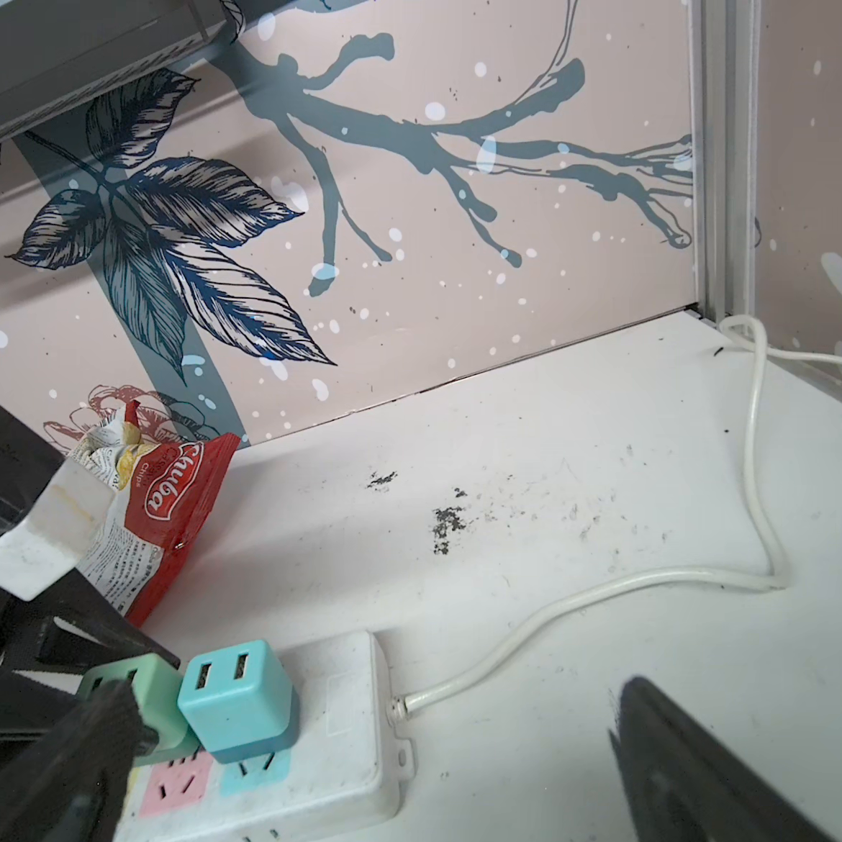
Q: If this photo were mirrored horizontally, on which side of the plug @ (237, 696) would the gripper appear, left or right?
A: left
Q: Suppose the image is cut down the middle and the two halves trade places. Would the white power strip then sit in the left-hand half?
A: no
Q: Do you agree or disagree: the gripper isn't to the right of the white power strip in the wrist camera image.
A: disagree
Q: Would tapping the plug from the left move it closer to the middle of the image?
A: yes
